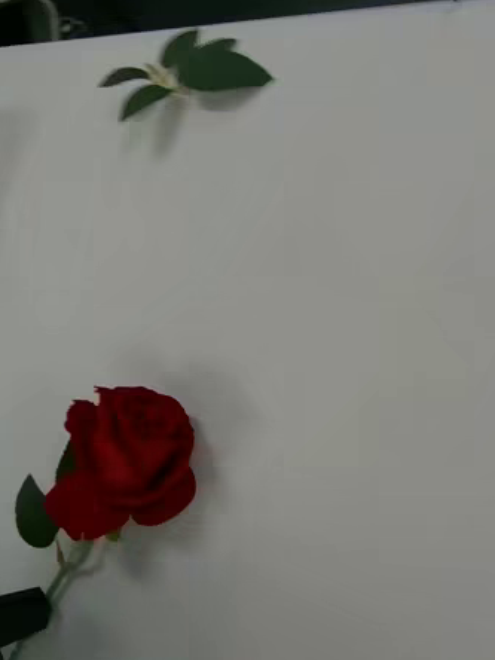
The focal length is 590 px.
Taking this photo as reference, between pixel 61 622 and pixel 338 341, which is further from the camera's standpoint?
pixel 61 622

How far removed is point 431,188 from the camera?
34.4cm

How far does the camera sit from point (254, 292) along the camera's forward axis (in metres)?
0.391

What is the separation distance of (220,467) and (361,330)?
0.398 feet

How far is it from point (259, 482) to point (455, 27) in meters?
0.303

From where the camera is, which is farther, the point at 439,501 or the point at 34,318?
the point at 34,318

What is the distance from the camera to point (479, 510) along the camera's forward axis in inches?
10.76

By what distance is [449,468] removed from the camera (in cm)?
28.7

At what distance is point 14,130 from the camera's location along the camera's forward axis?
64.0 centimetres

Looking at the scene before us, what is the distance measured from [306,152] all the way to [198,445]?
8.26 inches

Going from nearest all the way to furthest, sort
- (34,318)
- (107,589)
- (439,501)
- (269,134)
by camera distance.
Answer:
(439,501)
(107,589)
(269,134)
(34,318)

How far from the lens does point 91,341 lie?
1.528 ft

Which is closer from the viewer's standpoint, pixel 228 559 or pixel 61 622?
pixel 228 559

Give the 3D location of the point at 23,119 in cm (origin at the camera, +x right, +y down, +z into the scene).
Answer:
(-23.8, -22.2, 63.7)

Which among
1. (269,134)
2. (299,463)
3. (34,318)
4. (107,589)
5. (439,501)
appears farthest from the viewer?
(34,318)

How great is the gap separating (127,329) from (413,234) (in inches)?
8.76

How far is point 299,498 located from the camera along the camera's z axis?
32.6cm

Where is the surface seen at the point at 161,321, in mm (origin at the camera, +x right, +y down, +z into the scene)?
(-63, -5, 429)

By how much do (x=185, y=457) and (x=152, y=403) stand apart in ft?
0.130

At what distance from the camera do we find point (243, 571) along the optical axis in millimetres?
330

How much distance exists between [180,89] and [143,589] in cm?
39.0

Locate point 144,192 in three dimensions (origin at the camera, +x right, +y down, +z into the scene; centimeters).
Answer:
(-8.4, -11.1, 48.7)

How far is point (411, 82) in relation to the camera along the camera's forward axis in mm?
376
